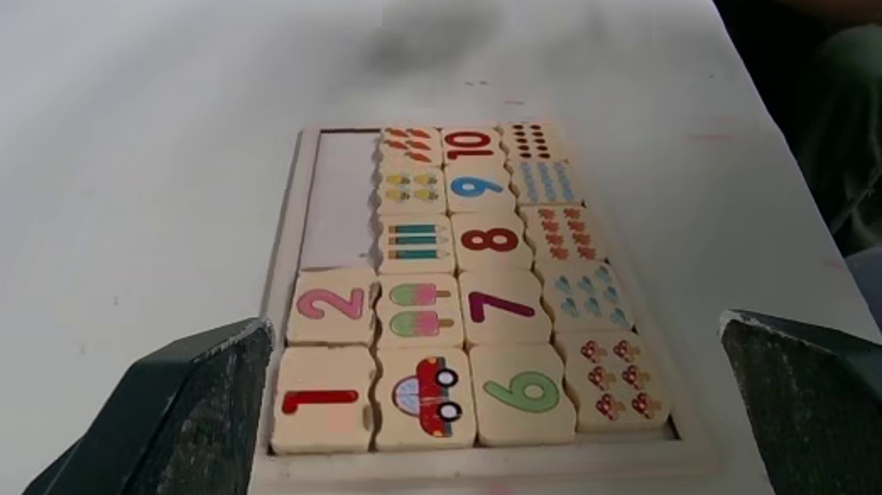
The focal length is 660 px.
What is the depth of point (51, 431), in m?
0.180
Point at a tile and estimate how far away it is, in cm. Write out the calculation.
Location: (321, 389)
Endpoints: (276, 400), (369, 400)
Apparent size = 369 - 276 = 93 px
Real size ≈ 2.6 cm
Distance from the camera = focal length * real size / apparent size = 660 * 2.6 / 93 = 18.5 cm
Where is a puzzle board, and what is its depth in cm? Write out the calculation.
Location: (467, 338)
Endpoints: (264, 311), (640, 296)
Apparent size = sqrt((640 - 264)^2 + (311 - 296)^2) = 376 px
Real size ≈ 12.9 cm
Distance from the camera = focal length * real size / apparent size = 660 * 12.9 / 376 = 22.6 cm
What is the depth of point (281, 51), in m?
0.395
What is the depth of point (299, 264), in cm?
23.6
